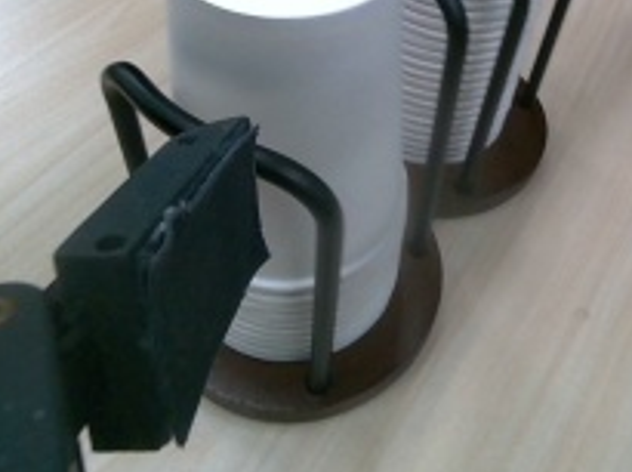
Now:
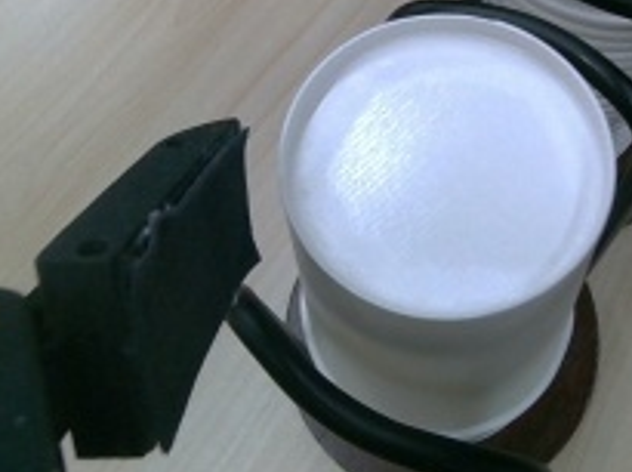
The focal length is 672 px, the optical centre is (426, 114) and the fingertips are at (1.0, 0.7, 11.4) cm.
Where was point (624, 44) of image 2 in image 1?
[468, 3]
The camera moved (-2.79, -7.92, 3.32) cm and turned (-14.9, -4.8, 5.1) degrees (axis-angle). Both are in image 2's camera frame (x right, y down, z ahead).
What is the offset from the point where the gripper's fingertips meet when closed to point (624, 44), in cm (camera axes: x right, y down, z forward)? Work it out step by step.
In image 1: (468, 3)
Lens distortion: small
Without the rotation = (468, 3) rotated by (14.9, 4.8, -5.1) degrees = (512, -197)
Shift in y = -197 − 44 = -241 px
Pixels from centre = -197 − 114 = -311 px
Depth = (focal length × move down − pixels from centre × move ahead) ÷ shift = (672 × (-7.92) − (-311) × 3.32) ÷ (-241) = (-5322.24 − (-1032.52)) ÷ (-241) = -4289.72 ÷ (-241) = 17.8 cm
Right of the camera = (x − centre x) × depth ÷ focal length = (624 − 426) × 17.8 ÷ 672 = 5.2 cm
Down from the camera = (y − centre y) × depth ÷ focal length = (44 − 114) × 17.8 ÷ 672 = -1.9 cm
Offset = (right, down, depth) − fingertips = (5.2, -1.9, 17.8) − (1.0, 0.7, 11.4) = (4.2, -2.6, 6.4) cm
Between the fingers? no
